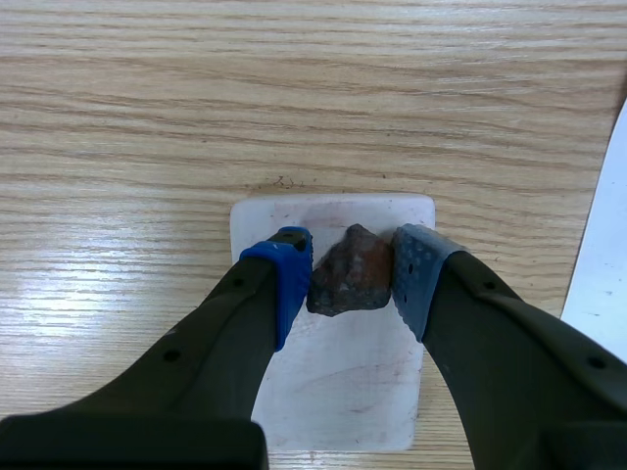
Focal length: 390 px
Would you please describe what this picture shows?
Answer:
A gripper with blue-tipped fingers holds a dark reddish-brown, lumpy rock over a white rectangular plate on a wood-grain table.
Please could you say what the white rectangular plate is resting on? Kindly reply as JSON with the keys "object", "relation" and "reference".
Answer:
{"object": "white rectangular plate", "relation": "on", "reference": "wood-grain table"}
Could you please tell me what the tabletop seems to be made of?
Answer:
Wood or wood-look laminate
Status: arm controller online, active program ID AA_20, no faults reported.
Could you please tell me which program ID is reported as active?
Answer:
The active program ID is AA_20.
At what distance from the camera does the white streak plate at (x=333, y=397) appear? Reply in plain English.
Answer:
Looking through the camera, the white streak plate at (x=333, y=397) is about 138 millimeters away.
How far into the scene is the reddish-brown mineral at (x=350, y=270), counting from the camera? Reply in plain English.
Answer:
The reddish-brown mineral at (x=350, y=270) has a depth from the camera of 128 millimeters.
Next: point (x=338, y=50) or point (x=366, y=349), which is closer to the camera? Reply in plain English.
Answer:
Comparing point (x=338, y=50) and point (x=366, y=349), the smaller distance from the camera belongs to point (x=338, y=50).
